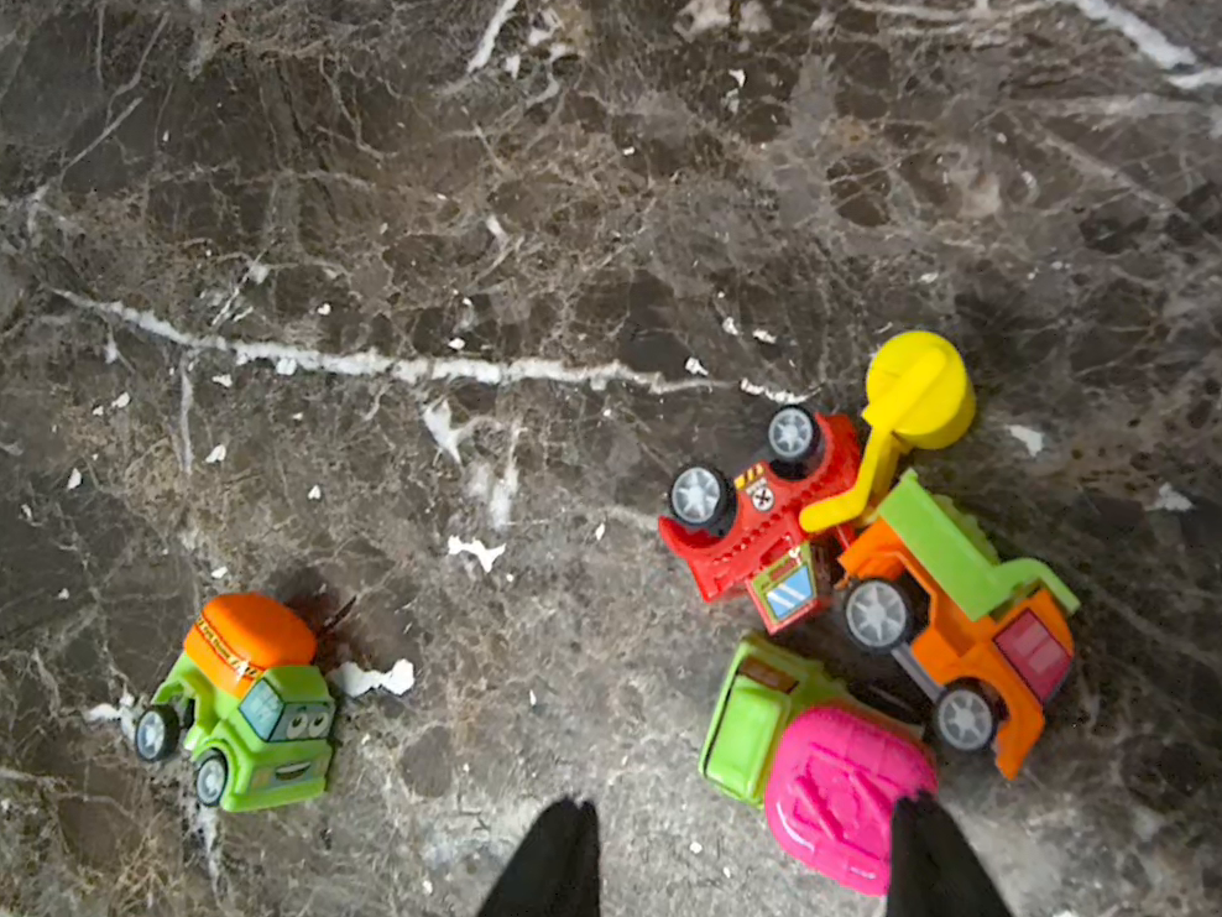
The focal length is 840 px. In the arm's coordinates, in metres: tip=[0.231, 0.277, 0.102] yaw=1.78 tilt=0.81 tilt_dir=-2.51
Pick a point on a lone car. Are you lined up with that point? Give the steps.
Lone car: pixel (247, 706)
Spot straight below the gripper: (865, 747)
Error right in the picture ≈ -0.159 m
Error up in the picture ≈ -0.003 m
Picture right, in the arm's axes = (cos(yaw), sin(yaw)) = (cos(1.78), sin(1.78)) = (-0.208, 0.978)
Picture up, in the arm's axes = (-sin(yaw), cos(yaw)) = (-0.978, -0.208)
Move = error right · picture right + error up · picture up = -0.159 · (-0.208, 0.978) + (-0.003) · (-0.978, -0.208) = (0.036, -0.155) m
Goal = tip + move = (0.231, 0.277) + (0.036, -0.155) = (0.267, 0.122) m
Length of the move = √(0.036² + (-0.155)²) = 0.159 m
Lined up (within 0.02 m)? 0.159 ≥ 0.02, so no
